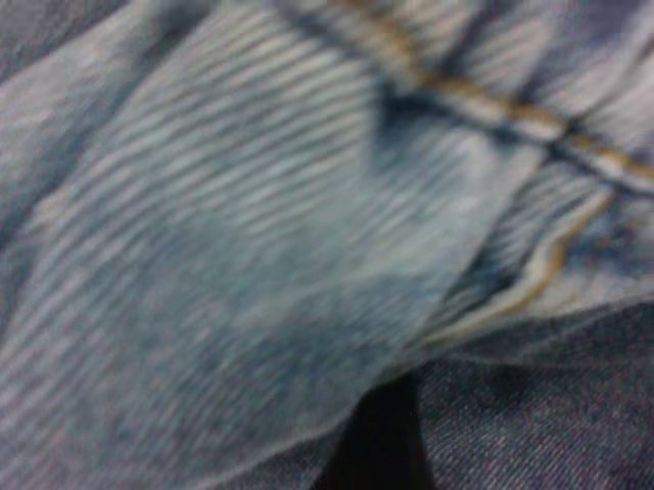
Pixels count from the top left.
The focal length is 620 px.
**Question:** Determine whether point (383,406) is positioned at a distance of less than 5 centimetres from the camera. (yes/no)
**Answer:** No.

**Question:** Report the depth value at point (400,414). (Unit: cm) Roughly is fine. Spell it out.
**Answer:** Ten centimetres.

